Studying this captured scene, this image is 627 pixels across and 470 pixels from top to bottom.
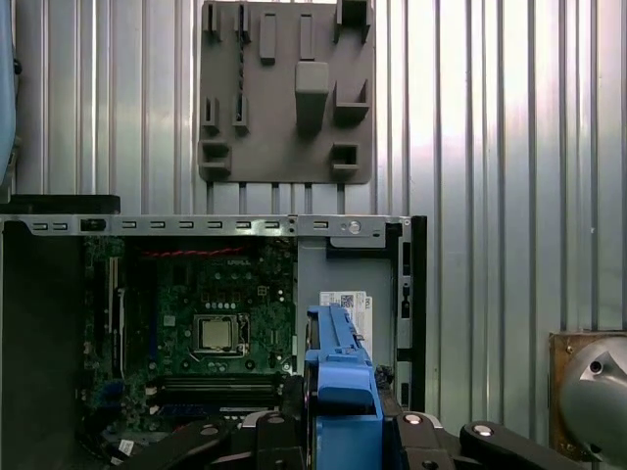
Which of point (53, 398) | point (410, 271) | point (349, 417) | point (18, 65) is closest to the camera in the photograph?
point (349, 417)

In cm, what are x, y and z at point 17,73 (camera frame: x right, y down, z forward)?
(-34.7, -19.4, 44.8)

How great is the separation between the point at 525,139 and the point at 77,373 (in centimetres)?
60.2

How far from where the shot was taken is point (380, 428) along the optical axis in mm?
118

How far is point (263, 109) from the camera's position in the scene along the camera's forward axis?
45.9 centimetres

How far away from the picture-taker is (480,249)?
18.70 inches

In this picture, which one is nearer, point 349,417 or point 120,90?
point 349,417

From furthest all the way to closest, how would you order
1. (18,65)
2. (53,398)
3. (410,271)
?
(18,65)
(53,398)
(410,271)

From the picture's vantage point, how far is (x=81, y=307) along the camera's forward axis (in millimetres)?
443

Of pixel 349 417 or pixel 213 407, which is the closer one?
pixel 349 417

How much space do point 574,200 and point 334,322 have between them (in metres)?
0.437

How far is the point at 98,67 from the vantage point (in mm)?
465

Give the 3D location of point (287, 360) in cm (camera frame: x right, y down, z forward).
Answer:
(-3.1, 14.2, 45.3)

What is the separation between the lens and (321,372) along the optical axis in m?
0.125

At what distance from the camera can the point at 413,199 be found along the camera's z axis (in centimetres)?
47.3

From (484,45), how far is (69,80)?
511 millimetres

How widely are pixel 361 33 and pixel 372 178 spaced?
175 mm

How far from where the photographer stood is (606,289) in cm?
48.0

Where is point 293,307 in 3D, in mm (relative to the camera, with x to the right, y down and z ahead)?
(-24, 80, 455)

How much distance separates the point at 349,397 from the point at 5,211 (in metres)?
0.321

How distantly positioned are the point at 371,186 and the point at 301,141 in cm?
10.1

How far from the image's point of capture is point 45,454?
0.377m

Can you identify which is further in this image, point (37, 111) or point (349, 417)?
point (37, 111)
